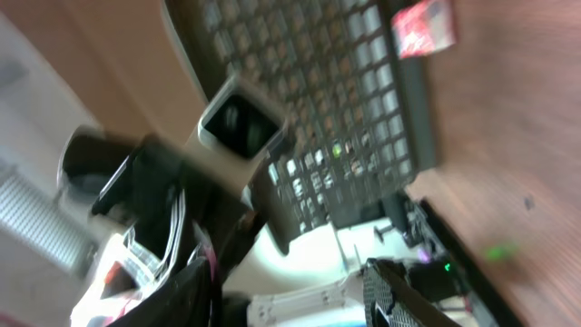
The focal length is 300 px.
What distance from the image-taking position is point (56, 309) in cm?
220.9

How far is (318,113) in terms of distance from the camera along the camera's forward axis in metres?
0.40

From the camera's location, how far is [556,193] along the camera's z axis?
0.782ft

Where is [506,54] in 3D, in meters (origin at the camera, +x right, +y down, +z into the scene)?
(0.178, -0.089, 0.238)

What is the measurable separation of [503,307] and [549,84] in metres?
0.32

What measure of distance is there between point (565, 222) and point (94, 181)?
37.8cm

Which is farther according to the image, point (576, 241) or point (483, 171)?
point (483, 171)

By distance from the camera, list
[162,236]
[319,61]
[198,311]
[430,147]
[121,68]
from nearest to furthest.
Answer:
[198,311]
[162,236]
[319,61]
[430,147]
[121,68]

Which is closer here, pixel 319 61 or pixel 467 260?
pixel 319 61

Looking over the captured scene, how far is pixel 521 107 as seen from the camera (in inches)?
9.52

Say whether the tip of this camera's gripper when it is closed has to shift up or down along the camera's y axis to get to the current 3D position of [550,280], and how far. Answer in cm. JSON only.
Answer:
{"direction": "down", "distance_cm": 8.0}

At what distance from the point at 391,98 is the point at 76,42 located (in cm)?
87.6

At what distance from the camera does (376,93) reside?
399 mm

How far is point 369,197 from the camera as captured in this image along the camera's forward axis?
0.46 meters

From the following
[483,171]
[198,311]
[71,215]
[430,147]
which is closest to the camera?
[198,311]

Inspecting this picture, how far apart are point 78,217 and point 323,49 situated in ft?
8.74

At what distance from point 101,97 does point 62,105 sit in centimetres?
167.9

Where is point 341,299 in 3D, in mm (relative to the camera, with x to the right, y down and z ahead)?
(83, 209, 449)

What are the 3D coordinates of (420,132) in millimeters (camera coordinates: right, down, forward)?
(195, -45, 430)

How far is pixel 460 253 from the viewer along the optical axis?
0.46 m

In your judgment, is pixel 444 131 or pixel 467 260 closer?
pixel 444 131

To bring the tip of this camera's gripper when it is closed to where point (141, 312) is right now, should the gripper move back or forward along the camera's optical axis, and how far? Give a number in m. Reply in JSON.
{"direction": "back", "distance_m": 0.035}

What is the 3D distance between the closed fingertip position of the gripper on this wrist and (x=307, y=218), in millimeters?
373

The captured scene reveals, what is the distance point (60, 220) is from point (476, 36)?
2.77 metres

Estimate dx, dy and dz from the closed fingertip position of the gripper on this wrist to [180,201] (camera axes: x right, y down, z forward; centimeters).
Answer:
(-5.8, -1.4, 6.4)

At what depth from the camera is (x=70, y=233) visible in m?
2.24

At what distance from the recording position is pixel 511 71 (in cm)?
23.9
